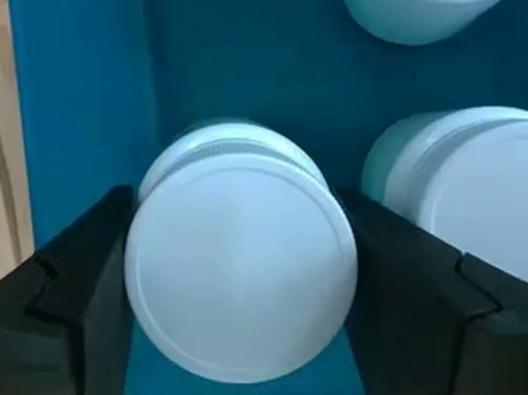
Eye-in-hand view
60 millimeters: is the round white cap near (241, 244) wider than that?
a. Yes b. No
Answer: b
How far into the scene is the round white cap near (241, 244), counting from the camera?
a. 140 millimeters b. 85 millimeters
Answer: b
